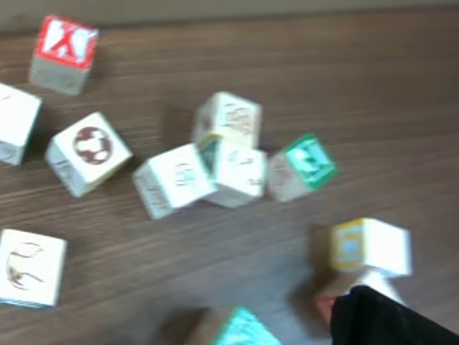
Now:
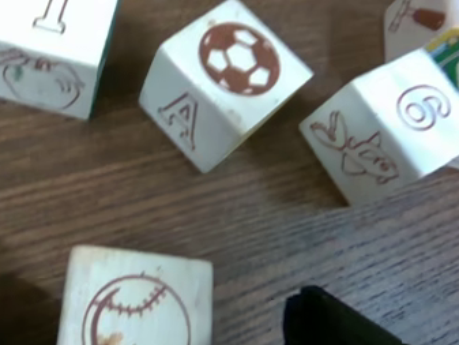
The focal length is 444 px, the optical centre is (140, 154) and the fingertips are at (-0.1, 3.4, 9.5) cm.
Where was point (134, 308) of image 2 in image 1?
[27, 256]
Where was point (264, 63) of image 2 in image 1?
[106, 148]
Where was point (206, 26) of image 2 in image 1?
[79, 128]
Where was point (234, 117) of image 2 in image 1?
[85, 175]
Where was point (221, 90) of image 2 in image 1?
[82, 161]
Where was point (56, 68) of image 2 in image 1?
[2, 144]
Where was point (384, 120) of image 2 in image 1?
[161, 180]
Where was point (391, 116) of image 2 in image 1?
[165, 178]
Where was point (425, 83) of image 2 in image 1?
[186, 163]
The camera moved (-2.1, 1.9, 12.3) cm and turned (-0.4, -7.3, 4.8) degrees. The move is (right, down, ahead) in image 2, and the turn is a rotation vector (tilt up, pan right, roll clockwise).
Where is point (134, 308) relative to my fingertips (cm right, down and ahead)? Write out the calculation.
Match in image 1: (27, 256)
Lens distortion: small
Without the rotation = (27, 256) rotated by (0.4, 7.3, -4.8) degrees = (94, 257)
Disparity in y = 257 − 308 = -51 px
Pixels from centre = 257 − 154 = 103 px
Depth = (focal length × move down − pixels from centre × move ahead) ÷ disparity = (444 × 1.9 − 103 × 12.3) ÷ (-51) = (843.6 − 1266.9) ÷ (-51) = -423.3 ÷ (-51) = 8.3 cm
Right of the camera = (x − centre x) × depth ÷ focal length = (134 − 140) × 8.3 ÷ 444 = -0.1 cm
Down from the camera = (y − centre y) × depth ÷ focal length = (308 − 154) × 8.3 ÷ 444 = 2.9 cm
Offset = (right, down, depth) − fingertips = (-0.1, 2.9, 8.3) − (-0.1, 3.4, 9.5) = (0.0, -0.5, -1.2) cm
Between the fingers? yes
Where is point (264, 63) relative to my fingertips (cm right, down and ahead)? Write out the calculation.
Match in image 1: (106, 148)
Lens distortion: small
Without the rotation = (106, 148) rotated by (0.4, 7.3, -4.8) degrees = (162, 145)
Disparity in x = 162 − 264 = -102 px
Pixels from centre = 162 − 140 = 22 px
Depth = (focal length × move right − pixels from centre × move ahead) ÷ disparity = (444 × (-2.1) − 22 × 12.3) ÷ (-102) = (-932.4 − 270.6) ÷ (-102) = -1203 ÷ (-102) = 11.8 cm
Right of the camera = (x − centre x) × depth ÷ focal length = (264 − 140) × 11.8 ÷ 444 = 3.3 cm
Down from the camera = (y − centre y) × depth ÷ focal length = (63 − 154) × 11.8 ÷ 444 = -2.4 cm
Offset = (right, down, depth) − fingertips = (3.3, -2.4, 11.8) − (-0.1, 3.4, 9.5) = (3.4, -5.8, 2.3) cm
Between the fingers? no
